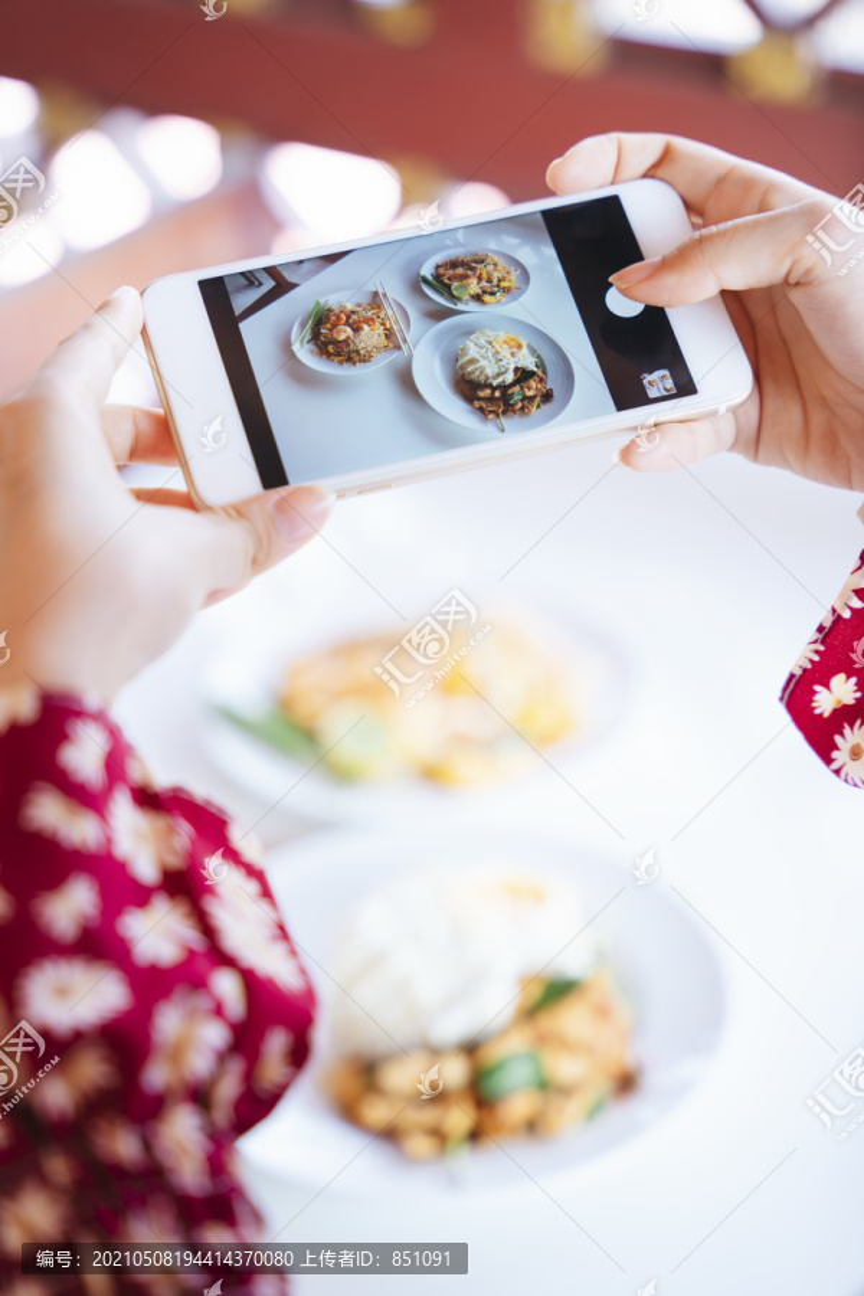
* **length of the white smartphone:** 15 centimeters
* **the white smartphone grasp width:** 6 centimeters
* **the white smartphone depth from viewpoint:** 35 centimeters
